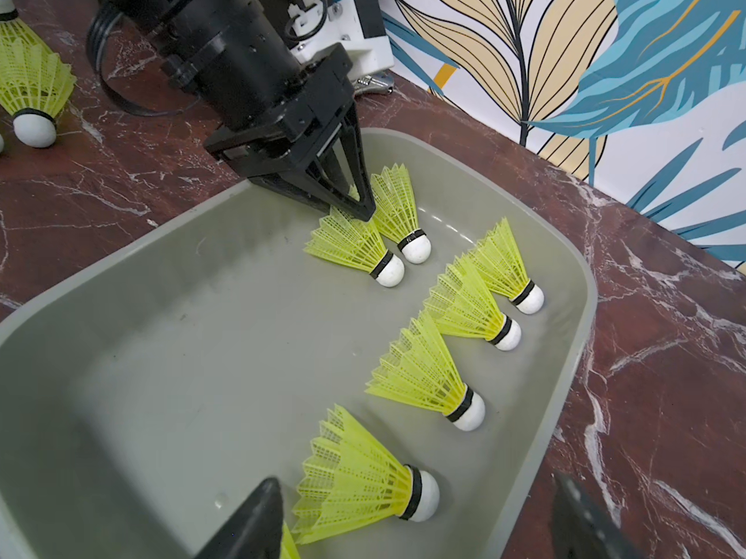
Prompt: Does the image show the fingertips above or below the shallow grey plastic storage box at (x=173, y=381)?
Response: Below

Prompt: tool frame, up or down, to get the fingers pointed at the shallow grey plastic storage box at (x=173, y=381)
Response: Down

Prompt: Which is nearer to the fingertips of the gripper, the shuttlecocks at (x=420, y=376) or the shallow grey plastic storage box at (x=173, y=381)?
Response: The shuttlecocks

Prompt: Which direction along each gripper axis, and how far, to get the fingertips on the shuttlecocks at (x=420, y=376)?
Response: 0.1 cm right / 7.9 cm down / 13.6 cm forward

